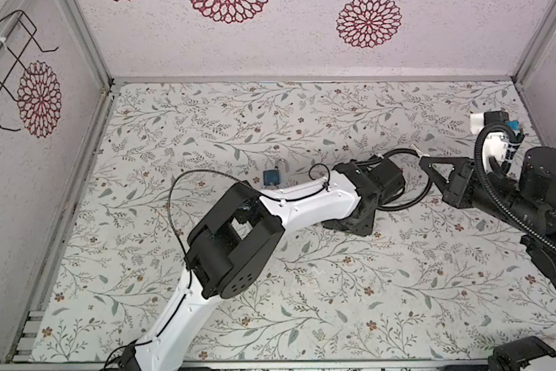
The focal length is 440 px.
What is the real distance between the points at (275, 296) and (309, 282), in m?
0.073
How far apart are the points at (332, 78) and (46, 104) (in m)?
0.732
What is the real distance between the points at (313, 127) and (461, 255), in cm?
45.6
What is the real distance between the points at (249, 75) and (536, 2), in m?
0.772
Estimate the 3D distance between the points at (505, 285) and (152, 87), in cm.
97.6
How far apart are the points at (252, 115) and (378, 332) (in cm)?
59.7
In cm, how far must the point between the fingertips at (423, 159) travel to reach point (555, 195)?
21.9
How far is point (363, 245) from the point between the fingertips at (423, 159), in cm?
30.5
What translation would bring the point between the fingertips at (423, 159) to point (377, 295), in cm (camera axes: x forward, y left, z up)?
15.2, 4.6, -27.9
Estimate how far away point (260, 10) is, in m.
1.114
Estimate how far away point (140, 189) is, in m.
1.015
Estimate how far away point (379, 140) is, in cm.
110.8
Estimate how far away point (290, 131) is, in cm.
112.0
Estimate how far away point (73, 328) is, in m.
0.822
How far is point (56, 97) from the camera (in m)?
1.040
